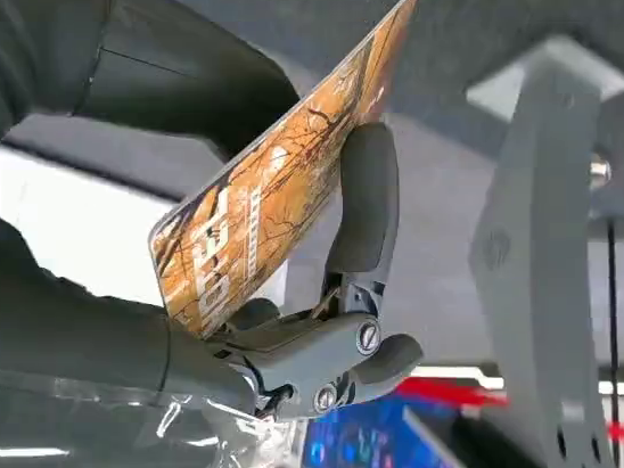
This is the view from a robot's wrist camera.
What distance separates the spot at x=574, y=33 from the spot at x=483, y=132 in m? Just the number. 0.48
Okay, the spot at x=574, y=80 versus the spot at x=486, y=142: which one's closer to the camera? spot at x=574, y=80
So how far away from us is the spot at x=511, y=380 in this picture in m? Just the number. 1.01
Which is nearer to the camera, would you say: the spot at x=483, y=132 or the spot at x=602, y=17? spot at x=602, y=17
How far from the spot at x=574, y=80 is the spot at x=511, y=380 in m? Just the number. 0.78
